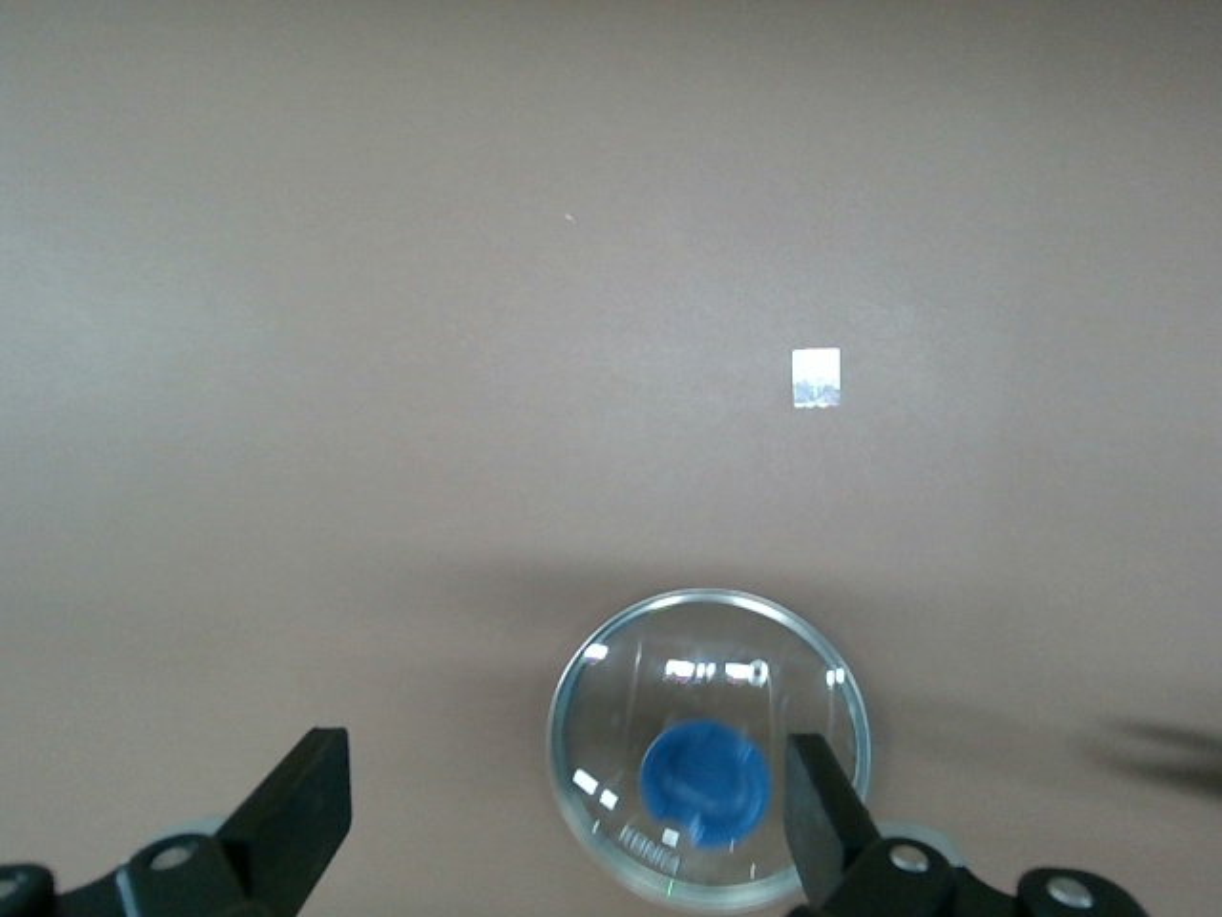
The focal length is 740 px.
the small white tag at pixel (818,377) how wide
[centimeters] The small white tag at pixel (818,377): about 2.5 centimeters.
camera to the small white tag at pixel (818,377) distance pls
[centimeters] Its depth is about 39.2 centimeters.
Looking at this photo, what's the depth of the lid at pixel (705,744) in centimeters? Somewhere near 35.5 centimeters.
